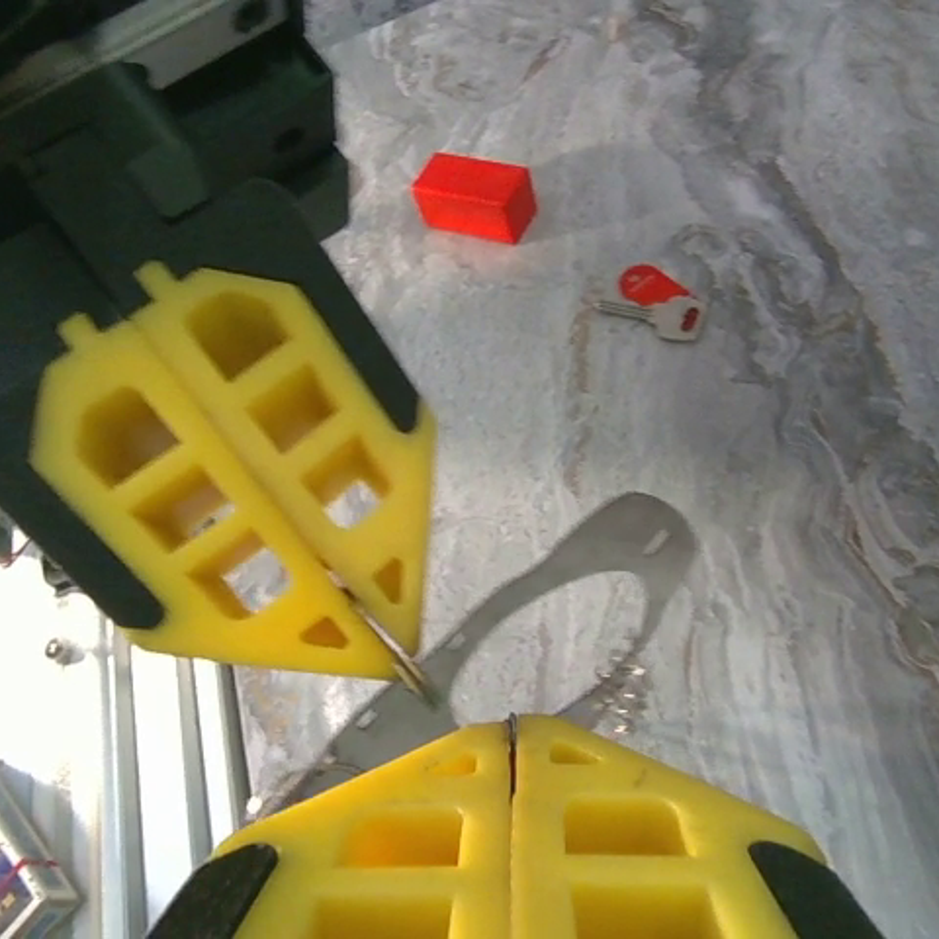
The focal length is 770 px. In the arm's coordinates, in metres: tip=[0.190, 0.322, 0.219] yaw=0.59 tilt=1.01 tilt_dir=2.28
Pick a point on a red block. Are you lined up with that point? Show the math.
Red block: at (474, 196)
Where the gripper would land, going straight down: (625, 875)
Gap right in the image ~ -0.044 m
Gap up in the image ~ 0.312 m
Image right, in the arm's axes = (cos(yaw), sin(yaw)) = (cos(0.59), sin(0.59)) = (0.831, 0.556)
Image up, in the arm's axes = (-sin(yaw), cos(yaw)) = (-0.556, 0.831)
Move = gap right * image right + gap up * image up = -0.044 * (0.831, 0.556) + 0.312 * (-0.556, 0.831) = (-0.210, 0.235) m
New position = tip + move = (0.190, 0.322) + (-0.210, 0.235) = (-0.020, 0.557) m
Distance to move = sqrt((-0.210)**2 + 0.235**2) = 0.315 m
Lined up (within 0.02 m)? 0.315 >= 0.02, so no
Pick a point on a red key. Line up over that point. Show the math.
Red key: at (658, 298)
Where the gripper would land, going straight down: (625, 875)
Gap right in the image ~ 0.042 m
Gap up in the image ~ 0.248 m
Image right, in the arm's axes = (cos(yaw), sin(yaw)) = (cos(0.59), sin(0.59)) = (0.831, 0.556)
Image up, in the arm's axes = (-sin(yaw), cos(yaw)) = (-0.556, 0.831)
Move = gap right * image right + gap up * image up = 0.042 * (0.831, 0.556) + 0.248 * (-0.556, 0.831) = (-0.103, 0.229) m
New position = tip + move = (0.190, 0.322) + (-0.103, 0.229) = (0.087, 0.551) m
Distance to move = sqrt((-0.103)**2 + 0.229**2) = 0.251 m
Lined up before moving (within 0.02 m)? 0.251 >= 0.02, so no
